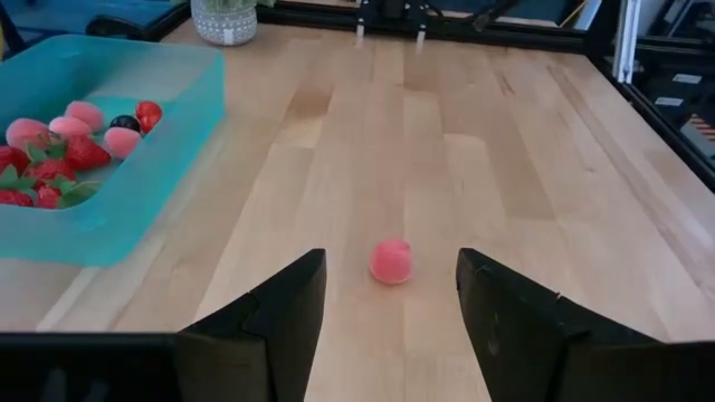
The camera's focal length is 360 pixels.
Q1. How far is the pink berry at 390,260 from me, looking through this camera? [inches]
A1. About 10.2 in.

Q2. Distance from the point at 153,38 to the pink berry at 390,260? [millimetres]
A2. About 533 mm.

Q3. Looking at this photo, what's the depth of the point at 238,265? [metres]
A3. About 0.272 m.

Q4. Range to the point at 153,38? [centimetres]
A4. About 54.7 cm.

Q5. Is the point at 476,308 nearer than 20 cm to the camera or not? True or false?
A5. True.

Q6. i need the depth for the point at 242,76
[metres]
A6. About 0.492 m.

